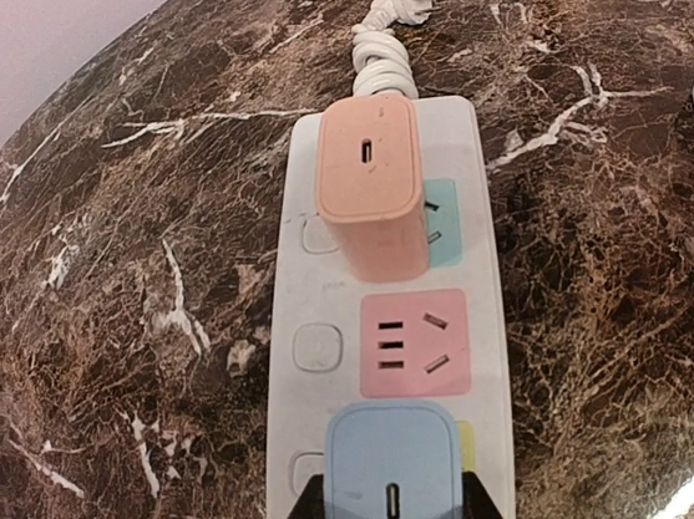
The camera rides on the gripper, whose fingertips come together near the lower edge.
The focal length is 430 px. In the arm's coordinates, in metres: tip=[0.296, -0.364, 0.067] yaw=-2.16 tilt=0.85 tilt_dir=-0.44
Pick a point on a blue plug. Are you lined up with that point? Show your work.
Blue plug: at (393, 466)
Going straight down, the gripper lands at: (398, 494)
Gap right in the picture ≈ 0.002 m
Gap up in the picture ≈ 0.008 m
Picture right, in the arm's axes = (cos(yaw), sin(yaw)) = (cos(-2.16), sin(-2.16)) = (-0.556, -0.831)
Picture up, in the arm's axes = (-sin(yaw), cos(yaw)) = (0.831, -0.556)
Move = gap right × picture right + gap up × picture up = 0.002 × (-0.556, -0.831) + 0.008 × (0.831, -0.556) = (0.006, -0.006) m
Goal = tip + move = (0.296, -0.364) + (0.006, -0.006) = (0.302, -0.370) m
Length of the move = √(0.006² + (-0.006)²) = 0.008 m
Lined up (within 0.02 m)? 0.008 < 0.02, so yes
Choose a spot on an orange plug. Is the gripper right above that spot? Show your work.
Orange plug: at (370, 186)
Going straight down, the gripper lands at: (398, 494)
Gap right in the picture ≈ -0.003 m
Gap up in the picture ≈ 0.074 m
Picture right, in the arm's axes = (cos(yaw), sin(yaw)) = (cos(-2.16), sin(-2.16)) = (-0.556, -0.831)
Picture up, in the arm's axes = (-sin(yaw), cos(yaw)) = (0.831, -0.556)
Move = gap right × picture right + gap up × picture up = -0.003 × (-0.556, -0.831) + 0.074 × (0.831, -0.556) = (0.063, -0.039) m
Goal = tip + move = (0.296, -0.364) + (0.063, -0.039) = (0.359, -0.403) m
Length of the move = √(0.063² + (-0.039)²) = 0.074 m
Lined up (within 0.02 m)? 0.074 ≥ 0.02, so no
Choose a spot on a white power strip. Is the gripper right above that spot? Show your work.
White power strip: at (492, 254)
Going straight down, the gripper lands at: (398, 494)
Gap right in the picture ≈ 0.028 m
Gap up in the picture ≈ 0.072 m
Picture right, in the arm's axes = (cos(yaw), sin(yaw)) = (cos(-2.16), sin(-2.16)) = (-0.556, -0.831)
Picture up, in the arm's axes = (-sin(yaw), cos(yaw)) = (0.831, -0.556)
Move = gap right × picture right + gap up × picture up = 0.028 × (-0.556, -0.831) + 0.072 × (0.831, -0.556) = (0.044, -0.063) m
Goal = tip + move = (0.296, -0.364) + (0.044, -0.063) = (0.340, -0.427) m
Length of the move = √(0.044² + (-0.063)²) = 0.077 m
Lined up (within 0.02 m)? 0.077 ≥ 0.02, so no
